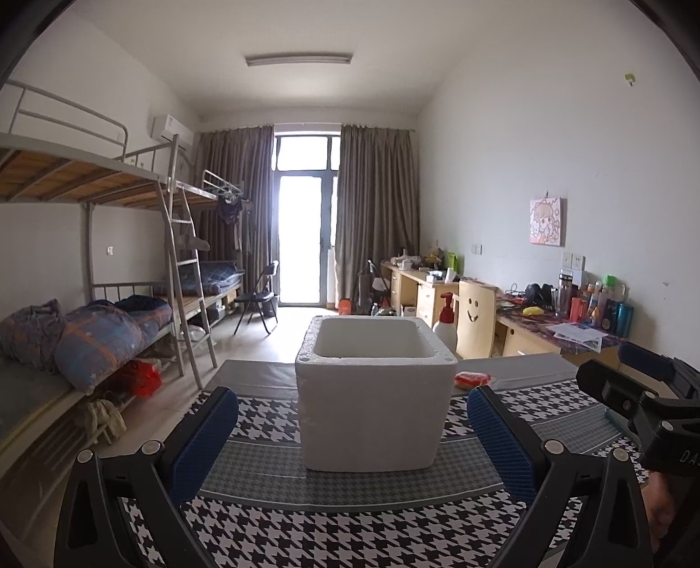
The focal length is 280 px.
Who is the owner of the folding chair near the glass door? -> The photo can't show who owns the chair, so I can't tell.
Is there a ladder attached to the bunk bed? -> Yes, a metal ladder leads up to the top bunk.
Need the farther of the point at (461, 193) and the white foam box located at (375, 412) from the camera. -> The point at (461, 193).
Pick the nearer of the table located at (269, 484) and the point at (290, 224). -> The table located at (269, 484).
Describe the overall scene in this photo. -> This looks like a dormitory room, with metal bunk beds on the left and cluttered desks along the right wall. Daylight comes through a glass door between dark curtains at the far end. In the foreground, a white box sits on a houndstooth-patterned cloth, with black gripper parts around the edges.
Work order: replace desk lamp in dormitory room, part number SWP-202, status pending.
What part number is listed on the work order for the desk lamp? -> The part number listed is SWP-202.
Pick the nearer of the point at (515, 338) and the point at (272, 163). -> The point at (515, 338).
